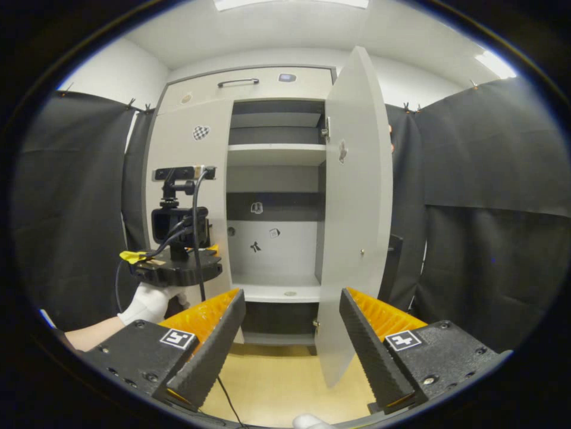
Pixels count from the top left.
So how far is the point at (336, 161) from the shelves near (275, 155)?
approximately 15.8 centimetres

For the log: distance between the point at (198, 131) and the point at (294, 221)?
approximately 36.4 centimetres

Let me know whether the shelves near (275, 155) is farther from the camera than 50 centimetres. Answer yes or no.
no

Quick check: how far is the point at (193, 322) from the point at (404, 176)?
approximately 85.7 centimetres

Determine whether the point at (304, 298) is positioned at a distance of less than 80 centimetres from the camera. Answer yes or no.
yes

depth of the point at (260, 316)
approximately 46.2 centimetres

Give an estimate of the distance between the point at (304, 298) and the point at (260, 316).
approximately 18.7 centimetres

